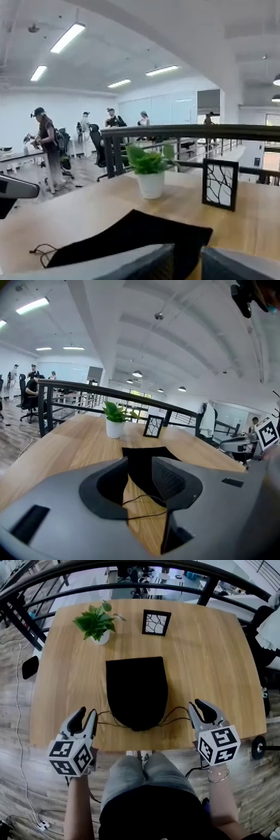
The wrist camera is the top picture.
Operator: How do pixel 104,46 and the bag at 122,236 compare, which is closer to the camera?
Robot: bag at 122,236
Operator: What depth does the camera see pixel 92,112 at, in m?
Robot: 6.437
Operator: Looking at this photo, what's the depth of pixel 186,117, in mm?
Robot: 5193
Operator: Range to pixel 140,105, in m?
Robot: 5.959
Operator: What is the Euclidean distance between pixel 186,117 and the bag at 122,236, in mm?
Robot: 5221
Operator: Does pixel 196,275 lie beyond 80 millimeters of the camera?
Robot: yes
